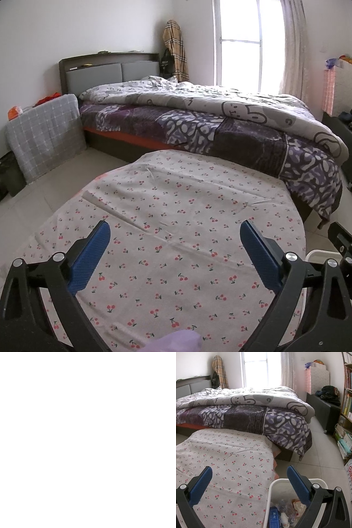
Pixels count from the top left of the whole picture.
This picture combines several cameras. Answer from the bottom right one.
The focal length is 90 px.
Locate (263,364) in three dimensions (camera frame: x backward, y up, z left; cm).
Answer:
(-189.8, 203.7, -7.0)

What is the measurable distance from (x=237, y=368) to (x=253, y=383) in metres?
0.672

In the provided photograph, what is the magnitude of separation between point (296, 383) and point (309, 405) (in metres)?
1.843

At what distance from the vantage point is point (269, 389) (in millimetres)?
1328

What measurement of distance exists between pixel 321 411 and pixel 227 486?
143.9 centimetres

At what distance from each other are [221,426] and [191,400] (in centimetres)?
123.0

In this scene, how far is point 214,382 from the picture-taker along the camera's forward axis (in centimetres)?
185.0

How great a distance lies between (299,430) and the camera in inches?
19.13

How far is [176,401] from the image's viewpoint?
0.946 metres

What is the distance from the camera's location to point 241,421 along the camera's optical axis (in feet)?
1.774

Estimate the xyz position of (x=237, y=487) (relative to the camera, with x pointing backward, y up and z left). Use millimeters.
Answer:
(-259, -150, 78)

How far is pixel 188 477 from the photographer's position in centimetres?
25.3

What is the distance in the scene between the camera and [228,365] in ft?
6.405

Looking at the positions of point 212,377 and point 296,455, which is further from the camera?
point 212,377

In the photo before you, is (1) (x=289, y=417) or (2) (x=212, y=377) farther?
(2) (x=212, y=377)

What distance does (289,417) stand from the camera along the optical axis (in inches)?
19.95

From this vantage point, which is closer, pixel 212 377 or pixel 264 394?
pixel 264 394
